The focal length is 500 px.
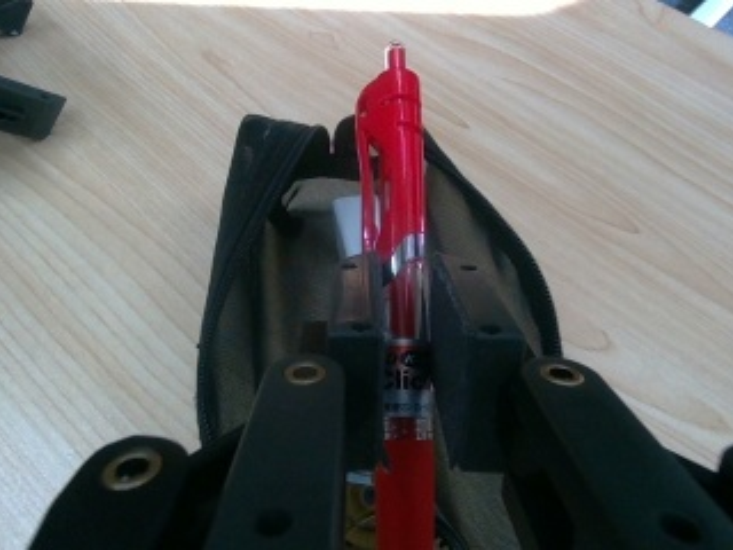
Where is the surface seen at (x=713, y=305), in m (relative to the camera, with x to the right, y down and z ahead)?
(0.154, 0.014, 0.223)

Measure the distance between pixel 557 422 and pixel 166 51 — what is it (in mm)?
294

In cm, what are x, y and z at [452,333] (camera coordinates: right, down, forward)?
(1.4, 1.0, 8.5)

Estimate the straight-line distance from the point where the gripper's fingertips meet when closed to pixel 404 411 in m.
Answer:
0.03

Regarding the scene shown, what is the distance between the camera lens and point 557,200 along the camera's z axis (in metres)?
0.25

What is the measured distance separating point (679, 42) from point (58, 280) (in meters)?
0.38

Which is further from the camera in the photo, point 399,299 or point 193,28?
point 193,28

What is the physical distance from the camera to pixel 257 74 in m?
0.27

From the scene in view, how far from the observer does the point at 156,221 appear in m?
0.22

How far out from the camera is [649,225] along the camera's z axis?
0.24m

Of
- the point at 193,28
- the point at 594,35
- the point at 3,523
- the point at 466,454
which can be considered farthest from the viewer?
the point at 594,35

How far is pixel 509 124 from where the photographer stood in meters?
0.27

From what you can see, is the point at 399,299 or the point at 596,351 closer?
the point at 399,299

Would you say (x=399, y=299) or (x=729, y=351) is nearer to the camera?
(x=399, y=299)

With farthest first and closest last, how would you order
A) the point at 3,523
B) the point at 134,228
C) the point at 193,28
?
the point at 193,28, the point at 134,228, the point at 3,523

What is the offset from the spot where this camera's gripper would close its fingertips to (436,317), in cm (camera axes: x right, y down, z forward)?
(0.7, 0.2, -1.6)

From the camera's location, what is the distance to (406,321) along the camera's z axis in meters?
0.10

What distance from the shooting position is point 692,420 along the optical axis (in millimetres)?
196

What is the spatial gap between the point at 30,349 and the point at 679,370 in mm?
258

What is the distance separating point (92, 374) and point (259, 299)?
0.225 ft

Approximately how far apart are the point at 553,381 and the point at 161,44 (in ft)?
0.96

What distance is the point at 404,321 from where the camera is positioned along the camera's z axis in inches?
4.11

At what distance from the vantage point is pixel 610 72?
298mm

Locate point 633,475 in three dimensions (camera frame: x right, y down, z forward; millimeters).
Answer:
(29, 22, 54)

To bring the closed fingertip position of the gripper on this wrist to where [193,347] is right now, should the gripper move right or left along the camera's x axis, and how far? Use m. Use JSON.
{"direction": "left", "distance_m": 0.074}

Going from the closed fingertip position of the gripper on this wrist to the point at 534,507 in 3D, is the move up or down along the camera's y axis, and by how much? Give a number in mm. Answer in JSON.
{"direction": "down", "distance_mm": 26}

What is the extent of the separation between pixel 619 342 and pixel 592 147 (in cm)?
11.1
